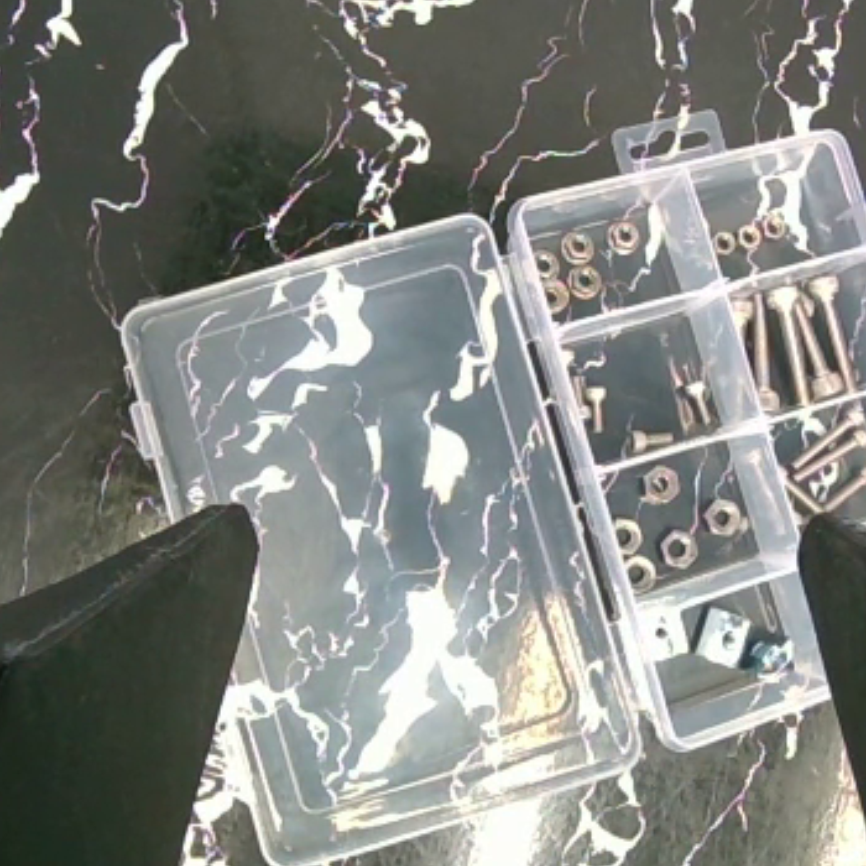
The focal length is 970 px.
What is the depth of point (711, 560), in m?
0.372
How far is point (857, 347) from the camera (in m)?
0.387
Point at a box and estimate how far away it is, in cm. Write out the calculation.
Position in the image: (456, 651)
Edge pixels: (467, 216), (638, 754)
Span in pixels = sqrt((638 - 467)**2 + (754 - 216)**2) = 565 px
Real span ~ 21.2 cm
Depth = focal length * real span / span in pixels = 970 * 21.2 / 565 = 36.4 cm
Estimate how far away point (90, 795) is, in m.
0.096
